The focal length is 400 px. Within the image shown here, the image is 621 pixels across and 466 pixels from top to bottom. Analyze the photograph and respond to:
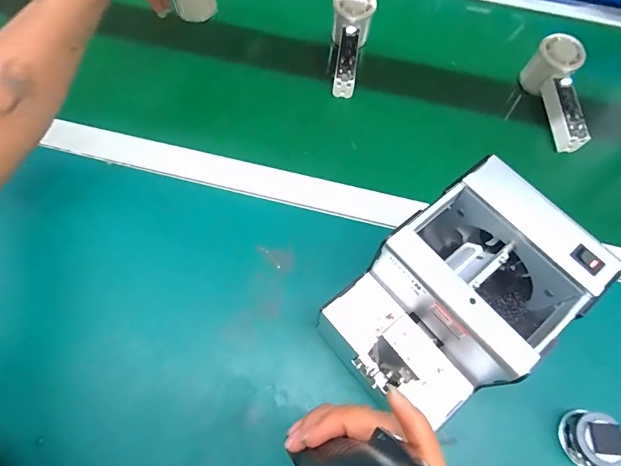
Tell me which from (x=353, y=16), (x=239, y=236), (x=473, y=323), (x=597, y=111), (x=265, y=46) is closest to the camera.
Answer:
(x=473, y=323)

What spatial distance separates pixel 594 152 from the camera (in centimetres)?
86.7

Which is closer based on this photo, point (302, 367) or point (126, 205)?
point (302, 367)

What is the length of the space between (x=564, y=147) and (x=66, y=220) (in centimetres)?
61.0

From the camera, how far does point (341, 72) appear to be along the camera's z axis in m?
0.519

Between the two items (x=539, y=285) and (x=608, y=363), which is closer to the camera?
(x=539, y=285)

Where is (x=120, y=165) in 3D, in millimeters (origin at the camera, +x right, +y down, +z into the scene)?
(-226, -80, 471)

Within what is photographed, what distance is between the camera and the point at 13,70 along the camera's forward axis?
0.351 metres

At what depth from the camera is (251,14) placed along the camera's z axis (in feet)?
1.946

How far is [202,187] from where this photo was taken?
468 millimetres

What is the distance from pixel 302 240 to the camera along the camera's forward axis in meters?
0.433

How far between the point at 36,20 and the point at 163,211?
211 millimetres

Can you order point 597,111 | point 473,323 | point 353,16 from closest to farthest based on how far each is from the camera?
1. point 473,323
2. point 353,16
3. point 597,111

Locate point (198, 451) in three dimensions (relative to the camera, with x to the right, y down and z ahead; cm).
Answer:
(-9.8, 19.1, 34.5)

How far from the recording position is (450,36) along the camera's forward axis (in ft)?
2.519

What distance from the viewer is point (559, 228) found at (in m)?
0.292

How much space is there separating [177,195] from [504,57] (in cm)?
71.2

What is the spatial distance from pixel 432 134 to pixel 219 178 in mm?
269

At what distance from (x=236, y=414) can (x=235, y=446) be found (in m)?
0.026

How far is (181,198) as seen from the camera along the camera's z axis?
0.465 metres

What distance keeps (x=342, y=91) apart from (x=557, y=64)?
279 mm

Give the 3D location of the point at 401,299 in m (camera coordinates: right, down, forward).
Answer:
(0.076, 0.056, 0.333)

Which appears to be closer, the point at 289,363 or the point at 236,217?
the point at 289,363
